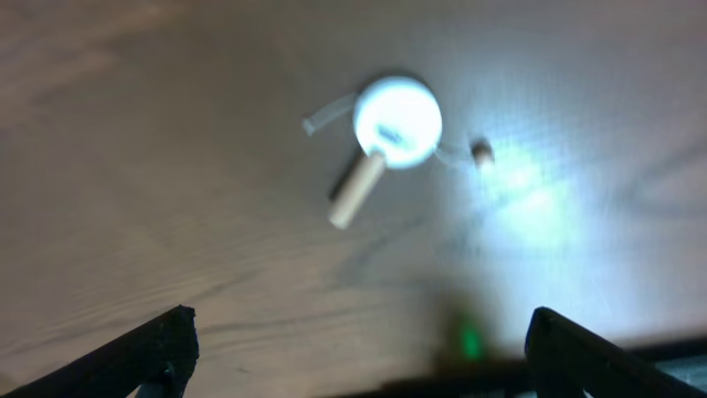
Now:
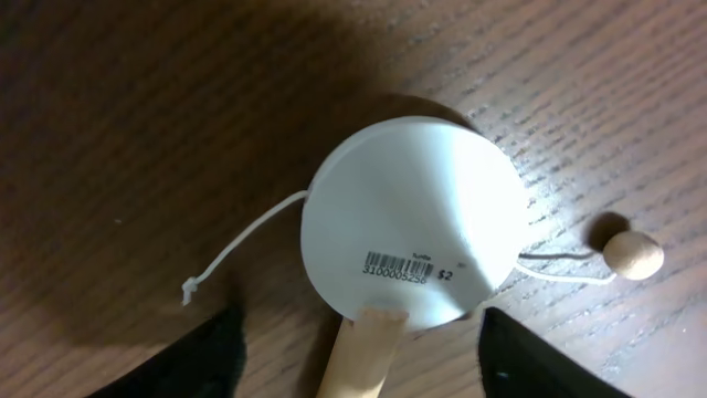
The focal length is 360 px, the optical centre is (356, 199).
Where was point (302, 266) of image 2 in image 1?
[351, 129]
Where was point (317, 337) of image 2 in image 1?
[349, 163]
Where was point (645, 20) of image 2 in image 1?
[501, 64]
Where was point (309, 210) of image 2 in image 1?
[362, 105]
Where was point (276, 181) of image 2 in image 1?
[351, 92]
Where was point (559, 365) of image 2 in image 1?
on the gripper
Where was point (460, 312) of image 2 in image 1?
[407, 160]
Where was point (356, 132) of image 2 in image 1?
[385, 80]
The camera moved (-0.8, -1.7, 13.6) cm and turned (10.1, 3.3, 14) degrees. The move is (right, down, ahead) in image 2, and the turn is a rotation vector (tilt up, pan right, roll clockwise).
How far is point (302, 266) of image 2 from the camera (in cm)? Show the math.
In image 1: (351, 129)
Lens distortion: small
With the camera's turn undone = (351, 129) rotated by (-10.1, -3.3, -14) degrees = (322, 198)
Shift in y = 198 − 266 = -68 px
Pixels from centre = 198 − 199 = -1 px
Depth = (focal length × move down − pixels from centre × move ahead) / shift = (360 × (-1.7) − (-1) × 13.6) / (-68) = (-612 − (-13.6)) / (-68) = -598.4 / (-68) = 8.8 cm
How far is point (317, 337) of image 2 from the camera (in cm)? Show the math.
In image 1: (349, 163)
Lens distortion: small
With the camera's turn undone = (349, 163) rotated by (-10.1, -3.3, -14) degrees = (328, 231)
Shift in y = 231 − 337 = -106 px
Pixels from centre = 231 − 199 = 32 px
Depth = (focal length × move down − pixels from centre × move ahead) / shift = (360 × (-1.7) − 32 × 13.6) / (-106) = (-612 − 435.2) / (-106) = -1047.2 / (-106) = 9.9 cm
